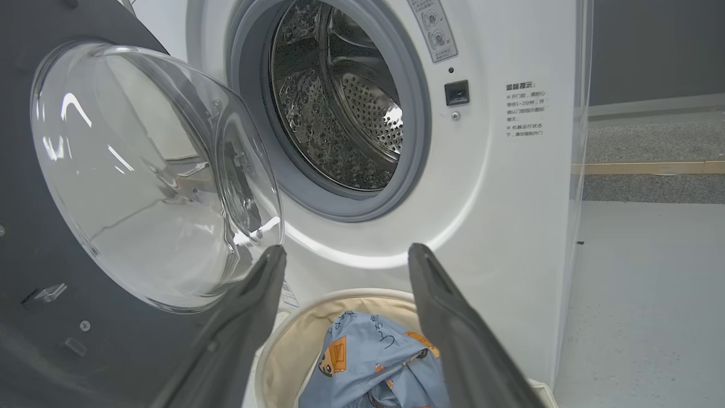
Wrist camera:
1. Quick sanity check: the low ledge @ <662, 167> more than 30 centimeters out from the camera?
Yes.
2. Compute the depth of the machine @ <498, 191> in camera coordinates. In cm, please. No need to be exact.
32 centimeters.
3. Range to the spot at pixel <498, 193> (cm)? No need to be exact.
32 centimeters.
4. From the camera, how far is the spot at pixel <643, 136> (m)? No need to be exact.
0.85 meters.
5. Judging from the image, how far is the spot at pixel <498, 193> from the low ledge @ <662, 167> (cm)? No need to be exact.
74 centimeters.
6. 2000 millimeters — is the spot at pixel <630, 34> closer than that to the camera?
Yes.
